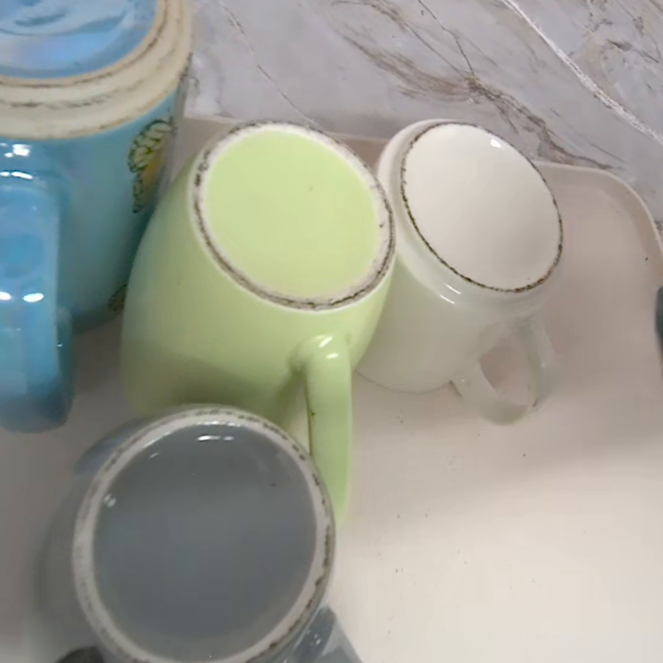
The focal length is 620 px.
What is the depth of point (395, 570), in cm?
24.6
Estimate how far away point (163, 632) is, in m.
0.119
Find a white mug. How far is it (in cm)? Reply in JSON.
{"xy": [474, 207], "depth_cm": 22.8}
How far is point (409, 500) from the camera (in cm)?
26.0
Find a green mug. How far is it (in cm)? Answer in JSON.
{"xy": [265, 257], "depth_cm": 15.7}
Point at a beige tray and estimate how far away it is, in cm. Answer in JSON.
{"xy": [529, 595], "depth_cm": 26.8}
